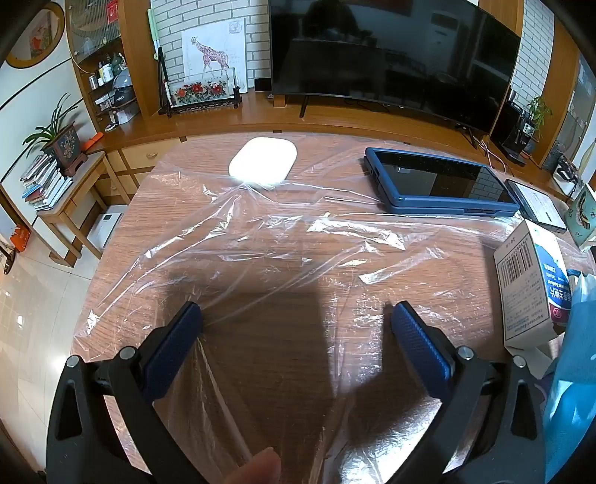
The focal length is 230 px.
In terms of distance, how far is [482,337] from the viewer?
0.098m

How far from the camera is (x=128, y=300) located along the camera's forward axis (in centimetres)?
11.2

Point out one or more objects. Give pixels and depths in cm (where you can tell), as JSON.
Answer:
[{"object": "wooden table", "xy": [157, 223], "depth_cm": 14.4}, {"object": "clear plastic sheet", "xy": [261, 238]}, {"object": "blue-cased tablet", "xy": [440, 182], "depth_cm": 15.0}]

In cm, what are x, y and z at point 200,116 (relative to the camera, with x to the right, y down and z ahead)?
(-48.4, -64.0, 95.7)

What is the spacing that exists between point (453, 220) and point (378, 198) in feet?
0.219

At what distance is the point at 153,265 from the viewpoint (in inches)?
4.95

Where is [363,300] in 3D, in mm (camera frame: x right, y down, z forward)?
(36, 31, 117)

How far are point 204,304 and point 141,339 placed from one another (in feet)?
0.149

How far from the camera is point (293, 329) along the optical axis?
108 millimetres

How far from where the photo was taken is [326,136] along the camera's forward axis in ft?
0.681

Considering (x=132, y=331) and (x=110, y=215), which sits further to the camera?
(x=110, y=215)

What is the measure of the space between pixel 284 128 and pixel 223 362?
0.945m

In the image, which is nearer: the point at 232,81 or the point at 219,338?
the point at 219,338

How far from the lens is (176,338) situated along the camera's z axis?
0.079 m

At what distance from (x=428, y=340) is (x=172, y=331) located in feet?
0.335

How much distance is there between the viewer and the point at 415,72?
72.2 cm

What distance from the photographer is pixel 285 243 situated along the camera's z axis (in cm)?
13.6

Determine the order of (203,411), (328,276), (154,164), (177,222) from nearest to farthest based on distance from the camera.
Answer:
1. (203,411)
2. (328,276)
3. (177,222)
4. (154,164)
